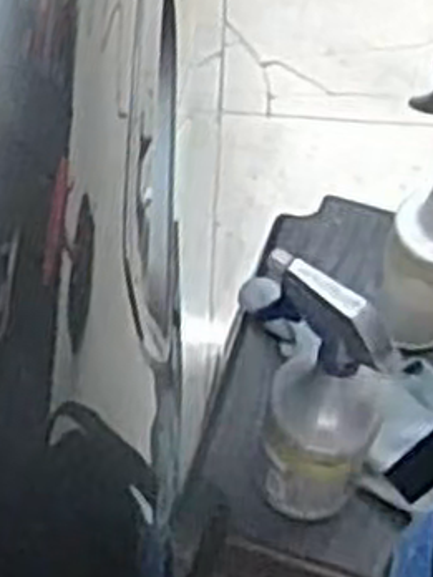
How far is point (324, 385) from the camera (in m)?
0.89
